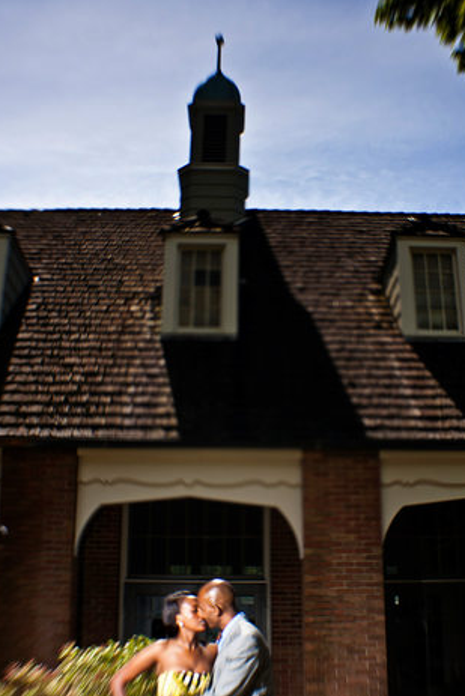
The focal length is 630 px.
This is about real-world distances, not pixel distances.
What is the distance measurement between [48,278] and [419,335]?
5898 millimetres

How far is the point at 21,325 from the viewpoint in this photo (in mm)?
9120

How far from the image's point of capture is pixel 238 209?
486 inches

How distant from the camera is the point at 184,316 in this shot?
9234mm

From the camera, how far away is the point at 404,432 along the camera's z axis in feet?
24.9

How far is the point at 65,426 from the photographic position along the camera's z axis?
746cm

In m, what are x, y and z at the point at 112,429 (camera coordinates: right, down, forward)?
(-1.44, 0.97, 7.47)

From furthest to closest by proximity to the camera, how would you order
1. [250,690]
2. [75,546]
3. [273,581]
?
1. [273,581]
2. [75,546]
3. [250,690]

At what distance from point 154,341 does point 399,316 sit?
3.63 meters

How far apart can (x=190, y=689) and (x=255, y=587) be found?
4.94 metres

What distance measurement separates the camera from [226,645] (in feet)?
14.2

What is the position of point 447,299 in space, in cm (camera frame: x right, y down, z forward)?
(322, -72, 946)

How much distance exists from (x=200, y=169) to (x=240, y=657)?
980cm

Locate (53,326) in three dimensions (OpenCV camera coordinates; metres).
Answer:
(-2.60, -0.31, 9.07)

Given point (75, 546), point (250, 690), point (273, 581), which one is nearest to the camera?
point (250, 690)

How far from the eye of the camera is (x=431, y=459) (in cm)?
779

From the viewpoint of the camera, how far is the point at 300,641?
886 centimetres

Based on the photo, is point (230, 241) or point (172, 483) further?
point (230, 241)

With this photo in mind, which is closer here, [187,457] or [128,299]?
[187,457]

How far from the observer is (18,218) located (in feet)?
40.8

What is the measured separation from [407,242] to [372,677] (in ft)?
19.3

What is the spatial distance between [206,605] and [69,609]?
3328mm

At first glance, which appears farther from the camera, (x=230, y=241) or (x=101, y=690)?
(x=230, y=241)
